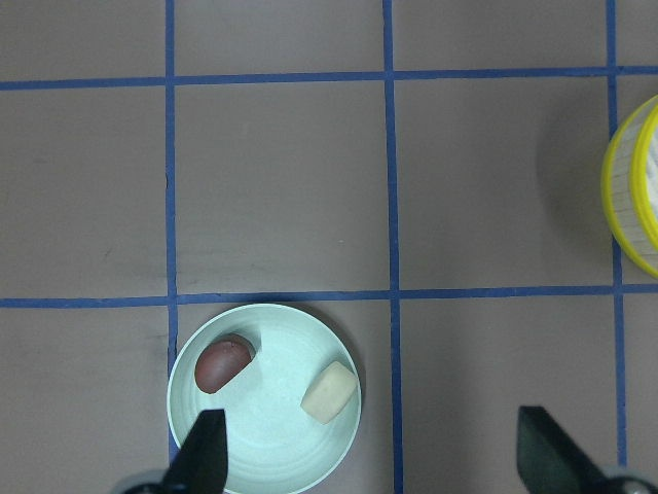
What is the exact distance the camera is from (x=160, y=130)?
523mm

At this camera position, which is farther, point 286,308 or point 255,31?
point 255,31

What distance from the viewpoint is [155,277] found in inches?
20.43

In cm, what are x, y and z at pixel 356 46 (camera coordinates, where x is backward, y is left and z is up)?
(-52.5, -2.5, 22.0)

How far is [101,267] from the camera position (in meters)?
0.520

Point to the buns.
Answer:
[223,362]

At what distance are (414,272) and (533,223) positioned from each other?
139 millimetres

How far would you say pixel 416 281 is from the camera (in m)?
0.517

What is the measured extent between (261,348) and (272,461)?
120 millimetres

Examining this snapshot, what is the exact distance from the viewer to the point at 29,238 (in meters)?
0.521

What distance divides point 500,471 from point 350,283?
0.259m

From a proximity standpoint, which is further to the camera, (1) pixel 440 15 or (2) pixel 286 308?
(1) pixel 440 15

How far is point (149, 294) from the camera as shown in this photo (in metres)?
0.518

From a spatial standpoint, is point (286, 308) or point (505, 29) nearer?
point (286, 308)

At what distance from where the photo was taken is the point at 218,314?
20.37 inches

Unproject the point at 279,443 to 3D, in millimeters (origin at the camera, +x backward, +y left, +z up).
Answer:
(-510, 58, -211)

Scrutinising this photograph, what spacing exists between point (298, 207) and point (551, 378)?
331 millimetres

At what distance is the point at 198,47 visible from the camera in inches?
20.69
